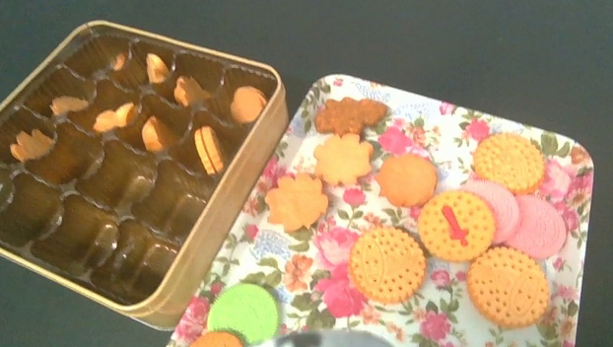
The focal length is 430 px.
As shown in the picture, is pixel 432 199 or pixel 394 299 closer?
pixel 394 299

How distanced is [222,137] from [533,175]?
213mm

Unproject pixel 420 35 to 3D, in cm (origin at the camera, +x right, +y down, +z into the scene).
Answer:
(10.3, -12.5, 38.0)

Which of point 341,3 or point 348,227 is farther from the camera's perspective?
point 341,3

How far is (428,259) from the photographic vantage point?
0.895ft

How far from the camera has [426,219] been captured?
278 mm

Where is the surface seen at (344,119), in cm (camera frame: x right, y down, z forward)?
(2.9, -4.1, 32.2)

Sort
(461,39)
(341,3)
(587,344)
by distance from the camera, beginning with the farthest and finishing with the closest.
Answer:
(341,3) > (461,39) > (587,344)

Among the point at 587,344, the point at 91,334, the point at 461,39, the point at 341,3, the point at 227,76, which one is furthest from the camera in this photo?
the point at 341,3

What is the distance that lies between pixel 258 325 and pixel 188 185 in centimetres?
10.3

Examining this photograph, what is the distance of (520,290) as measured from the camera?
249mm

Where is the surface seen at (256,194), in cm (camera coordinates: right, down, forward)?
(-3.4, 1.4, 29.7)

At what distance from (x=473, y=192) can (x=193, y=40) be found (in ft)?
0.932

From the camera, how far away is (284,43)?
15.31 inches

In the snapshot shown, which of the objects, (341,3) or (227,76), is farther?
(341,3)

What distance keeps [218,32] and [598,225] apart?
350 millimetres

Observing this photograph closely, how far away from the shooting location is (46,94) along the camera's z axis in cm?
32.2

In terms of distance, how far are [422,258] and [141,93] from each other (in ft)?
0.723

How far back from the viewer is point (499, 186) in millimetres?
280

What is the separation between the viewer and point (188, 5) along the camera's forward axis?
0.428 meters

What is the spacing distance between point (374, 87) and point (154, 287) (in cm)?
21.4

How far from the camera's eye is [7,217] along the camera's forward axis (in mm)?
276

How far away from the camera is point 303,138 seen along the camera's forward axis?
0.327 meters
